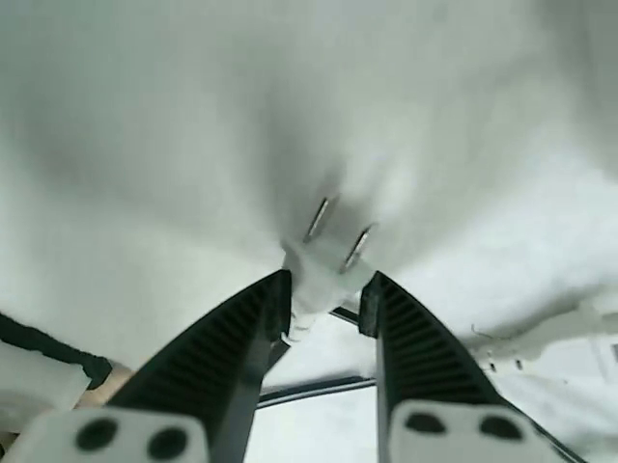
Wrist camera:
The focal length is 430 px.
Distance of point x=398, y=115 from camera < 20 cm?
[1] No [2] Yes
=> [2]
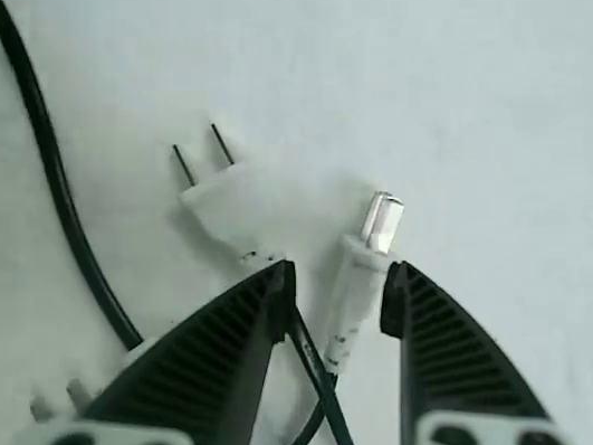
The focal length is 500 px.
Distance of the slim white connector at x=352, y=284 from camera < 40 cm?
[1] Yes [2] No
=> [1]
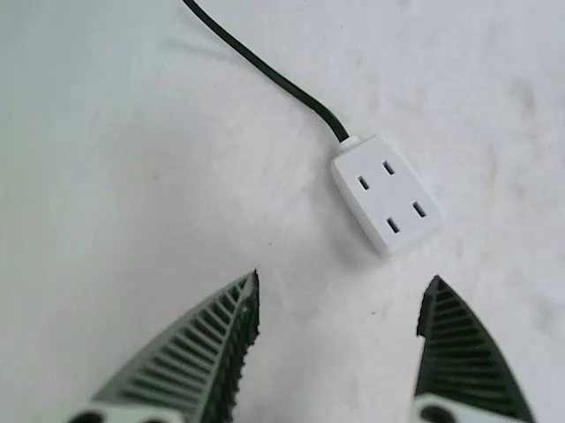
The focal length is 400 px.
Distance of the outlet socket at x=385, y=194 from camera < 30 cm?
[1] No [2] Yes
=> [2]
